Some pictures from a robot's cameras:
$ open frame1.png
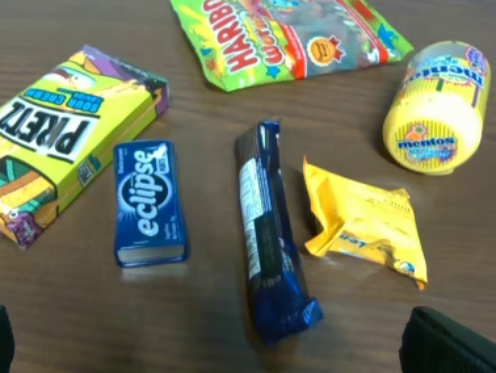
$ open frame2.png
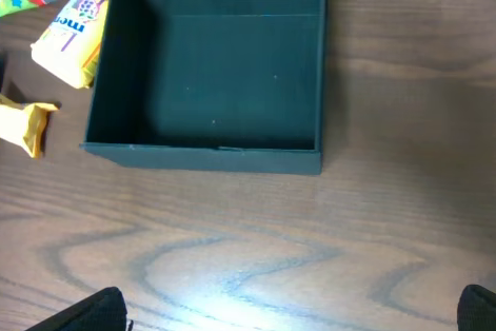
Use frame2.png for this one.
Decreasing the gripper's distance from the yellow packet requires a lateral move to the left.
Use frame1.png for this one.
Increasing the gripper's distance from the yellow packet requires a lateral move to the left.
